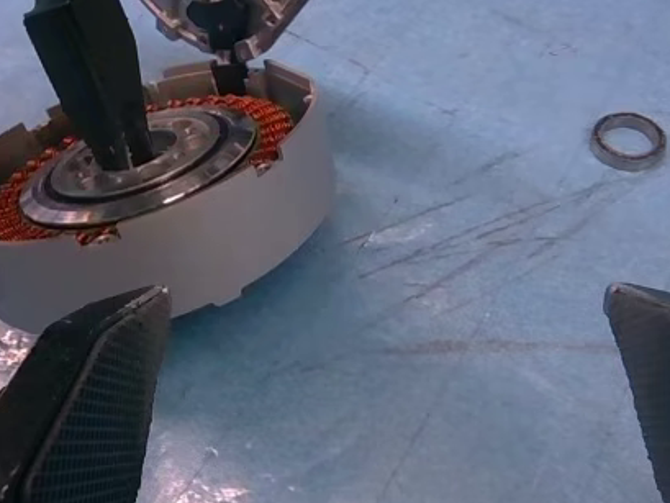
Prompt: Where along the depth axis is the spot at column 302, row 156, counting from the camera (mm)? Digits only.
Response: 152

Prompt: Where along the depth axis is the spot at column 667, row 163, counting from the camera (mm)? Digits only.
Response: 189

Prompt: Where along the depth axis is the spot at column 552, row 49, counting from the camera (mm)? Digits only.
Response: 223

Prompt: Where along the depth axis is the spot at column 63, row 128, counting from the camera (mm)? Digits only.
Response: 178

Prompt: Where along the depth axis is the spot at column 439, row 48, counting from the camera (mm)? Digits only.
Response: 229

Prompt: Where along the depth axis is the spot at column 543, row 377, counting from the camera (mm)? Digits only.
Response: 156

